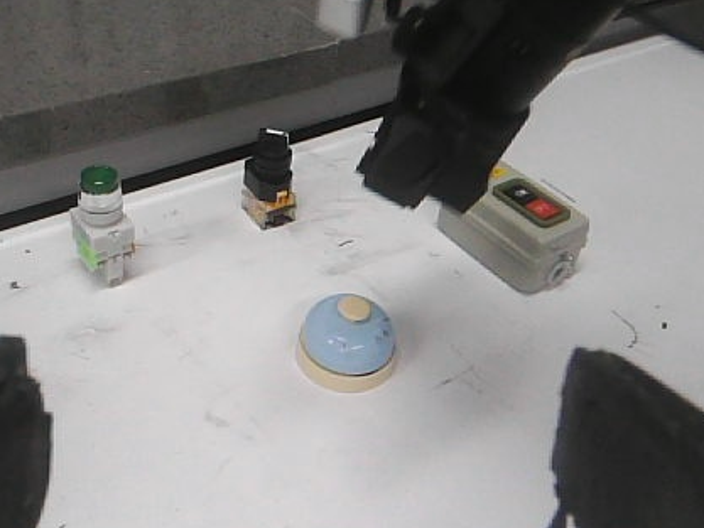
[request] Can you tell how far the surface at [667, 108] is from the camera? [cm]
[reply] 85.9cm
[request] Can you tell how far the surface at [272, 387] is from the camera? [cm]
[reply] 50.9cm
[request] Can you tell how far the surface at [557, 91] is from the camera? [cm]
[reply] 86.1cm
